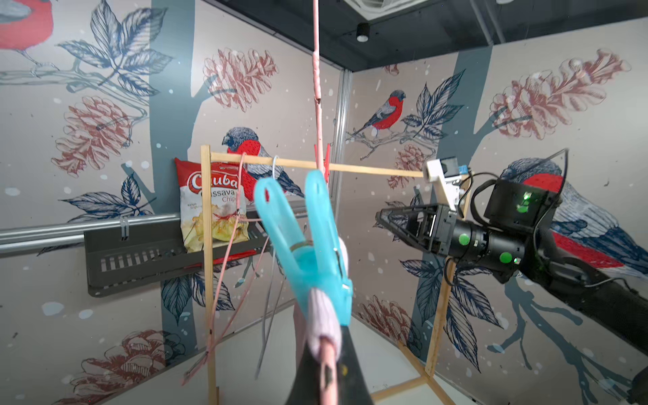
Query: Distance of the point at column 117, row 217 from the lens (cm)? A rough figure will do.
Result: Seen from the camera, the point at column 117, row 217 lies at a depth of 51 centimeters.
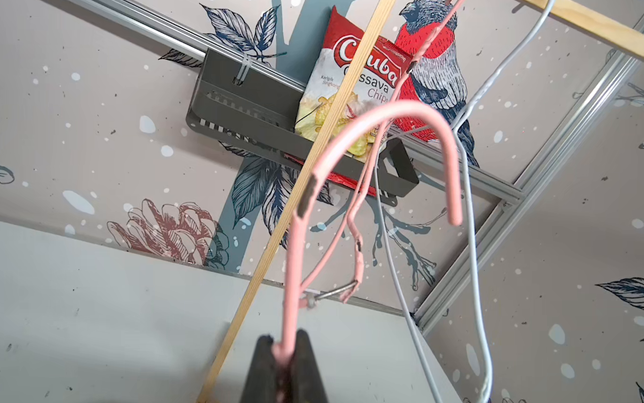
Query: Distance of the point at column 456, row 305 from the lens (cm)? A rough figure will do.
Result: Seen from the camera, the point at column 456, row 305 lies at a depth of 96 centimeters.
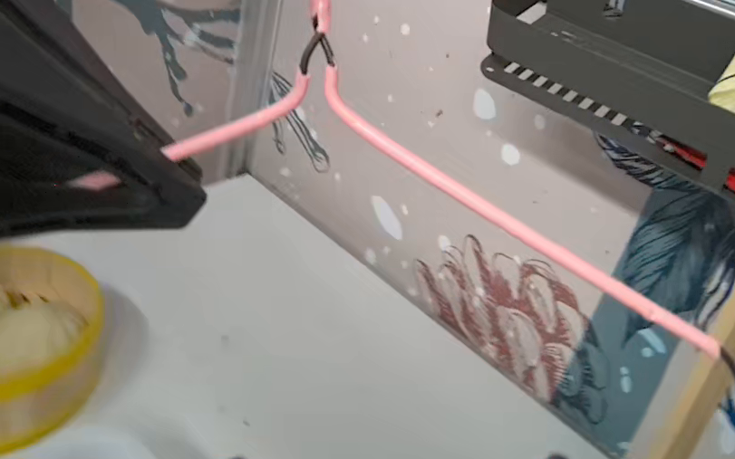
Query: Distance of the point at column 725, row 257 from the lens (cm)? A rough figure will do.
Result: Seen from the camera, the point at column 725, row 257 lies at a depth of 58 centimeters.
